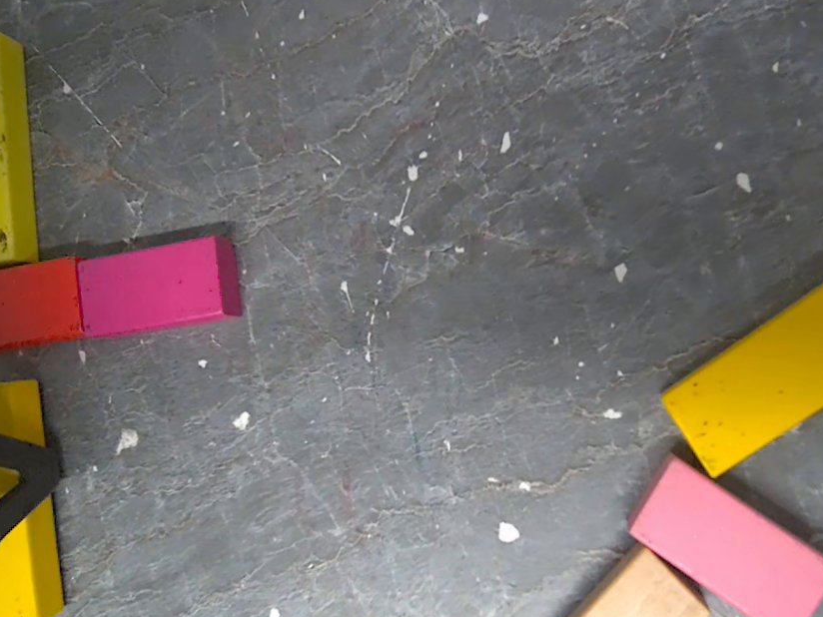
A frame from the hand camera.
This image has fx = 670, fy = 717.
width of the pink block at x=697, y=524 - 2.9 cm
